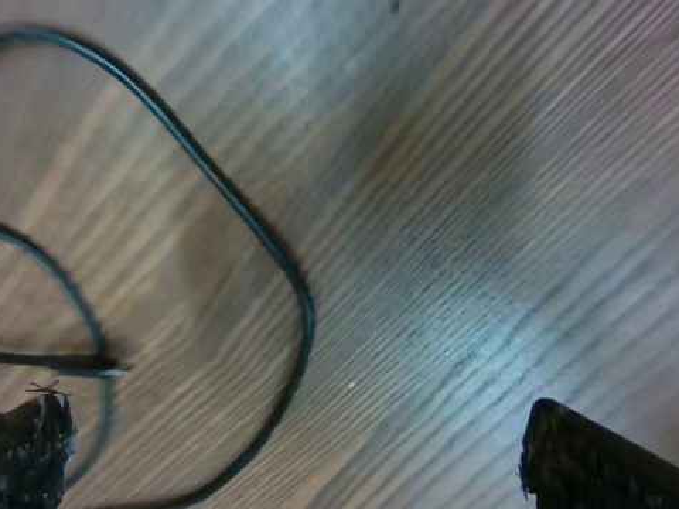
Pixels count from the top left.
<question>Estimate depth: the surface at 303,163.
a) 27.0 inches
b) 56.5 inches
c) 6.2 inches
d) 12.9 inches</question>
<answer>c)</answer>
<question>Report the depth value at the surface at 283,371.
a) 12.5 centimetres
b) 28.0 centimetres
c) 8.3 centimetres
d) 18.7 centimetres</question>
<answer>d)</answer>
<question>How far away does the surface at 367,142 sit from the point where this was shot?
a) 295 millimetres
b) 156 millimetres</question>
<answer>b)</answer>
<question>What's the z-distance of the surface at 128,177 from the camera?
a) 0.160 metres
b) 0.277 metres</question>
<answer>a)</answer>
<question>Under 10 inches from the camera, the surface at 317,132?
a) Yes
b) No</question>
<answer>a)</answer>
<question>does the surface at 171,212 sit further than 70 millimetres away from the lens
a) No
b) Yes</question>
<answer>b)</answer>
